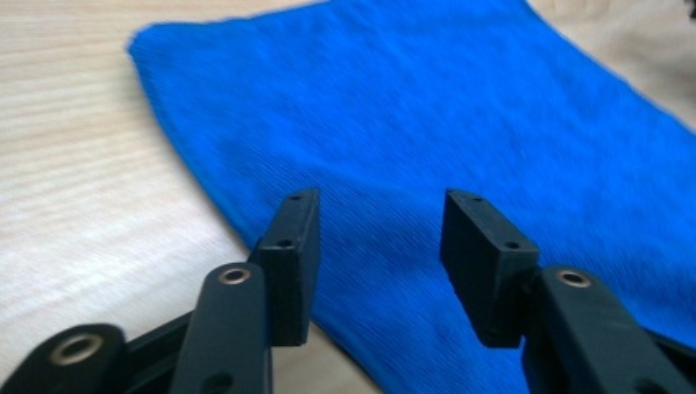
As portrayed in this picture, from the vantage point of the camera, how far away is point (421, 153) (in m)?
0.178

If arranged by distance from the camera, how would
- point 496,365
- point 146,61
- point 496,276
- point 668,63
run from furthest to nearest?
point 668,63 → point 146,61 → point 496,365 → point 496,276

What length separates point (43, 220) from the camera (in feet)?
0.391

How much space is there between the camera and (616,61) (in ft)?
0.937

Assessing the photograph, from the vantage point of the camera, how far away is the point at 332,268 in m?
0.136

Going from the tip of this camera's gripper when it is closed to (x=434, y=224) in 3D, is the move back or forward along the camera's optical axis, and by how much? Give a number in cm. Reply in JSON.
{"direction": "forward", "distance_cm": 3.5}

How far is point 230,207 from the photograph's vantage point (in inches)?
5.40

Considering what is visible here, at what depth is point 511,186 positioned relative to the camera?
0.181 metres

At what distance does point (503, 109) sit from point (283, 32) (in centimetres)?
13.6

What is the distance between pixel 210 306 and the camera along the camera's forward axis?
6.0cm

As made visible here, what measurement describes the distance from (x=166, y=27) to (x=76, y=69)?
0.043m

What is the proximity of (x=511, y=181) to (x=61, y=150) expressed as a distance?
0.650 feet

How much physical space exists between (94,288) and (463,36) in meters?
0.249

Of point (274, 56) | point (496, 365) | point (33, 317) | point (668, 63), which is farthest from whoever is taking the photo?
point (668, 63)

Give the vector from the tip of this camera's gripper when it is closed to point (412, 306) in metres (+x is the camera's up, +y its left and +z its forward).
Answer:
(-0.034, -0.015, 0.021)

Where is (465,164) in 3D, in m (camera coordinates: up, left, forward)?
(0.017, -0.059, 0.181)

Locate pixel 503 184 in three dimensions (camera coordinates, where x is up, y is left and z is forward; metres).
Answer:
(0.007, -0.078, 0.180)

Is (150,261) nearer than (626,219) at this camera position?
Yes

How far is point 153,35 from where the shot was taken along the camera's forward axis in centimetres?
15.9

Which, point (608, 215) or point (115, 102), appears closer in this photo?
point (115, 102)

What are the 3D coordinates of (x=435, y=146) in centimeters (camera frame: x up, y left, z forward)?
(2.6, -4.5, 18.2)

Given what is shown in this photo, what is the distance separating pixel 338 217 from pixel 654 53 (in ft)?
1.143

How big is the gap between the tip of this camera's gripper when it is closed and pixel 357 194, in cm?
3.6

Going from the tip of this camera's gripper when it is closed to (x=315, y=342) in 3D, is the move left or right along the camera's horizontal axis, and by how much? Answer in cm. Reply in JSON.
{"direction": "left", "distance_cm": 2.1}

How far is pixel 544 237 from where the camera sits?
0.165 metres

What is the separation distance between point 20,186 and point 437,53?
0.713 ft

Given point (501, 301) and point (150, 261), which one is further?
point (150, 261)
